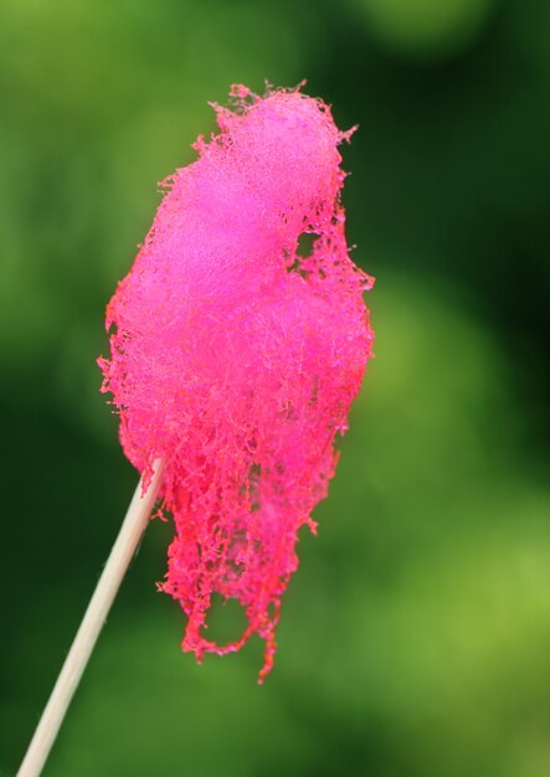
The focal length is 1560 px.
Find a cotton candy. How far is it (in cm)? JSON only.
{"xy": [243, 354], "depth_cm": 33.5}
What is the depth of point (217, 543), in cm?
34.9
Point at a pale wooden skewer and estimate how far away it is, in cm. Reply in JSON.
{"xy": [92, 624], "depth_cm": 31.9}
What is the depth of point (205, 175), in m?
0.335
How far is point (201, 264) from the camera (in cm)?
32.9
